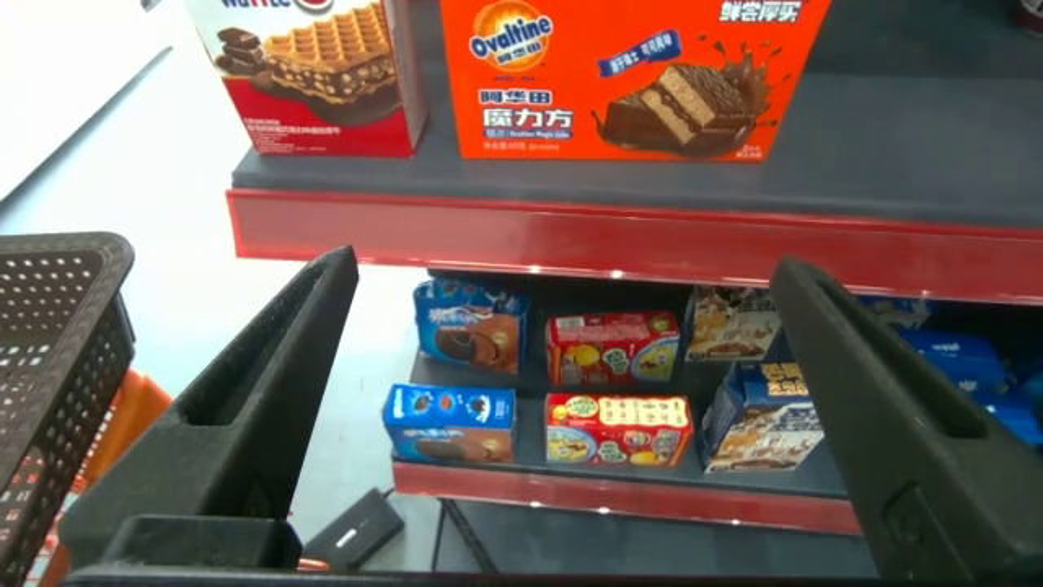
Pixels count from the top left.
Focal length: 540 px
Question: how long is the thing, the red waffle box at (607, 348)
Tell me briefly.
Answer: Around 13.3 centimeters, longest side.

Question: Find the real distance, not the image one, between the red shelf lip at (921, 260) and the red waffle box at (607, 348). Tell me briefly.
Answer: ~32.5 centimeters

